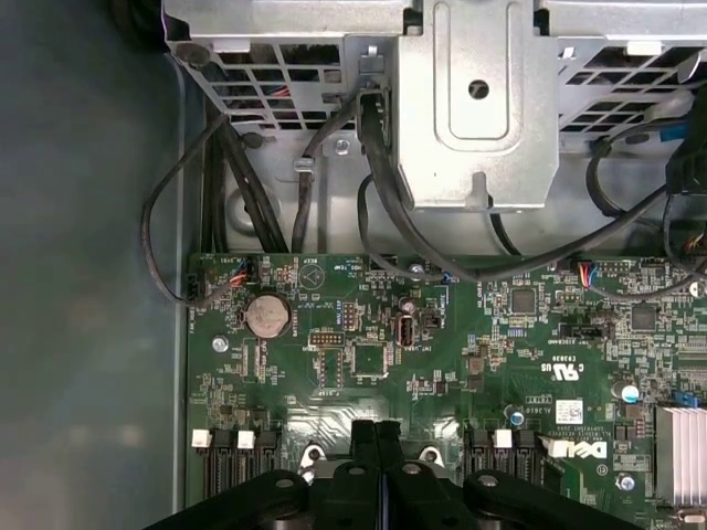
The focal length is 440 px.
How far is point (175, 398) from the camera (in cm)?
20.5
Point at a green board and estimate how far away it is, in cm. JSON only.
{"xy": [442, 366], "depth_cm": 21.0}
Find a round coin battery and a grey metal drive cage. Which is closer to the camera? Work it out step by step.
Round coin battery: pixel (267, 316), depth ≈ 20.6 cm
Grey metal drive cage: pixel (475, 110), depth ≈ 13.1 cm
Compare the depths: 13.1 < 20.6
Closer: grey metal drive cage
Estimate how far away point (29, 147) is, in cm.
11.3
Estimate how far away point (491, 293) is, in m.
0.211
